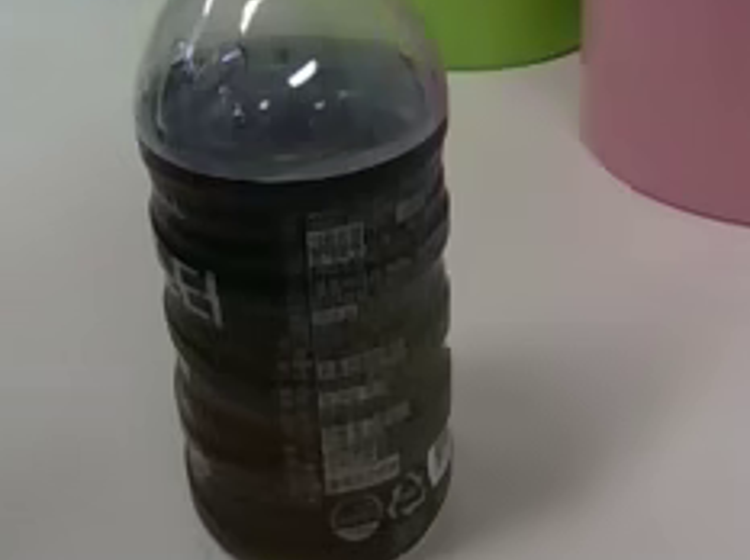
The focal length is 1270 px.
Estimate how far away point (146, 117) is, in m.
0.265
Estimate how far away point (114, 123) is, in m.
0.530
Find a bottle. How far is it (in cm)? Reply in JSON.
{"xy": [291, 130], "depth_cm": 25.2}
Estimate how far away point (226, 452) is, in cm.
29.7
